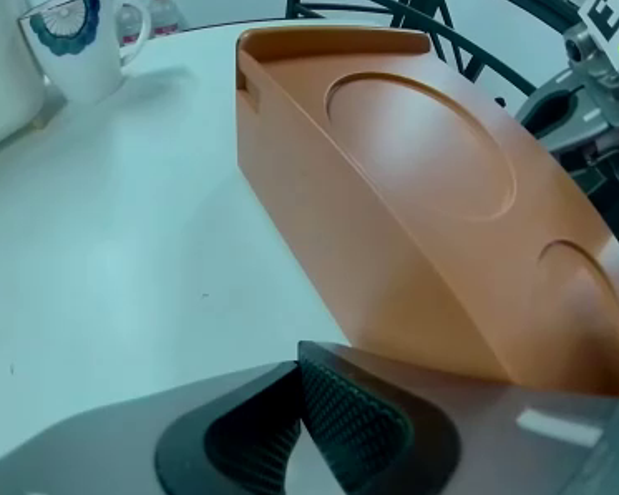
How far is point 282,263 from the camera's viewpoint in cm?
13.6

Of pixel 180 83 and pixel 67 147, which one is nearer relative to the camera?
pixel 67 147

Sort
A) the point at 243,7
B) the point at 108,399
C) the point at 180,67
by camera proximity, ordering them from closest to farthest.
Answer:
the point at 108,399
the point at 180,67
the point at 243,7

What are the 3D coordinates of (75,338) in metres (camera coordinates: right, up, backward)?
(-0.118, -0.049, -0.094)

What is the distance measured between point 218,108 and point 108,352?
191 mm

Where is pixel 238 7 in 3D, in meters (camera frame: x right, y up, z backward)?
(-0.544, 1.953, -1.480)

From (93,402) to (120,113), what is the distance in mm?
211

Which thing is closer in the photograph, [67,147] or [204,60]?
[67,147]

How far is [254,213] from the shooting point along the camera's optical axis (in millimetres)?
146

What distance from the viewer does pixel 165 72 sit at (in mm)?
196

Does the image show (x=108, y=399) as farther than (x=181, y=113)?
No

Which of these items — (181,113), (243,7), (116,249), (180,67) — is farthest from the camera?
(243,7)

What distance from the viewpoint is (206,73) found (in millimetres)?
204

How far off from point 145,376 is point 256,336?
2.27 inches

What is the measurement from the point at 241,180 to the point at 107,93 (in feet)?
0.571

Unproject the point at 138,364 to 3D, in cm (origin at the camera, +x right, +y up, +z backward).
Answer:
(-8.0, -5.8, -9.9)

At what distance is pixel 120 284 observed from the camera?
0.112 m

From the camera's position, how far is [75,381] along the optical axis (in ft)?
0.284

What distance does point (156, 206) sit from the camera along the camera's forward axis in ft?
0.440

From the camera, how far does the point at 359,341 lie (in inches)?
4.99

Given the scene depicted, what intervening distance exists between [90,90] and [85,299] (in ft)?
0.624

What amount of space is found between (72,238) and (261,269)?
0.388 feet

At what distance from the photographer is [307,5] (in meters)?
0.834
